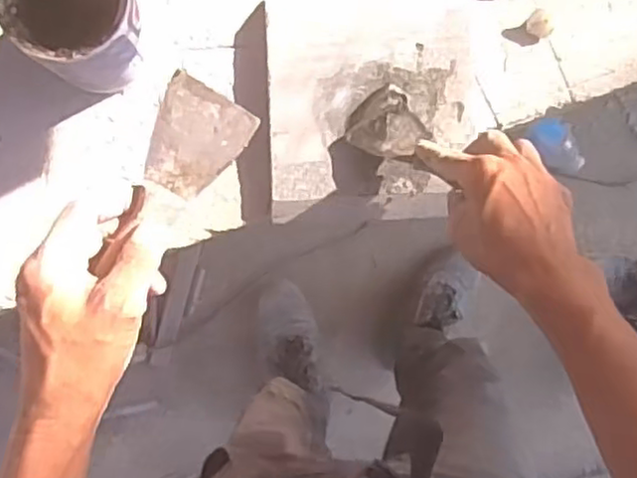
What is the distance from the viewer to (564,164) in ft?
4.60

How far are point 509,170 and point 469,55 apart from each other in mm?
191

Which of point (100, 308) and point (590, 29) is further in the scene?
point (590, 29)

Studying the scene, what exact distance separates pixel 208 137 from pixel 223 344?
1.02 metres

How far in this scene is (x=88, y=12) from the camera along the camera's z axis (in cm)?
54.5

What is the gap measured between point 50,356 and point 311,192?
293mm

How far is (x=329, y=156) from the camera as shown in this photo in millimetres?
630

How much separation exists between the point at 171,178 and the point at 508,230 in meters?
0.23

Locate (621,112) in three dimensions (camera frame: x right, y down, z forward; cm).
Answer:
(66.5, -27.9, 144.0)

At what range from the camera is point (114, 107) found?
0.65 m

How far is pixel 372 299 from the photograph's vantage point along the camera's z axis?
140.4 centimetres

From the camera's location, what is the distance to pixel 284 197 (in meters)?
0.63

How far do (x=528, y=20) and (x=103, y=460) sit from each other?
115.2cm

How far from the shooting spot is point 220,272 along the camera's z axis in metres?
1.41

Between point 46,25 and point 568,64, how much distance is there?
1.580 ft

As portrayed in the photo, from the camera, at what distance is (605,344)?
0.41 meters

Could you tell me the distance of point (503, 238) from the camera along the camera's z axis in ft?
1.53

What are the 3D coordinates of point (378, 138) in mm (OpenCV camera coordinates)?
(55, -93, 610)

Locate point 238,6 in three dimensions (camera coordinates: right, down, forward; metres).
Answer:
(-0.077, -0.228, 0.649)
